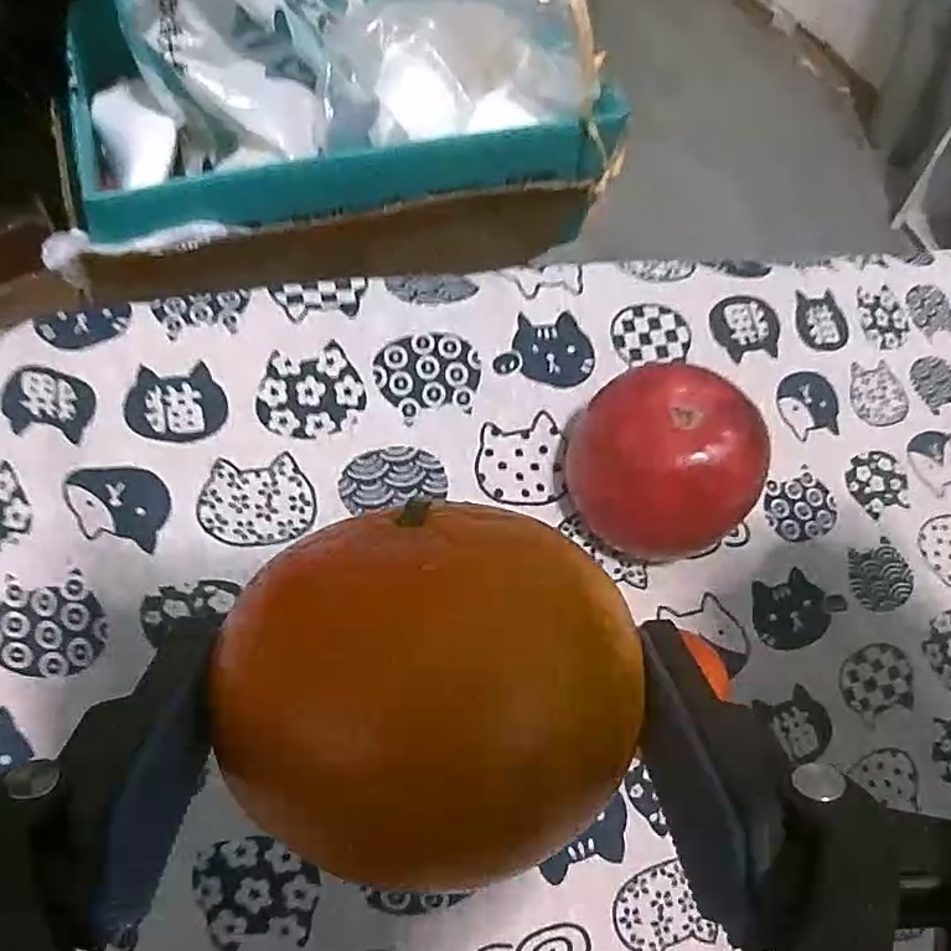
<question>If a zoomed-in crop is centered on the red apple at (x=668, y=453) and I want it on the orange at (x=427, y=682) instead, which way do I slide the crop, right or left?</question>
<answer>Left.</answer>
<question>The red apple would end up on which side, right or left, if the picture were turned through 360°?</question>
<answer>Right.</answer>
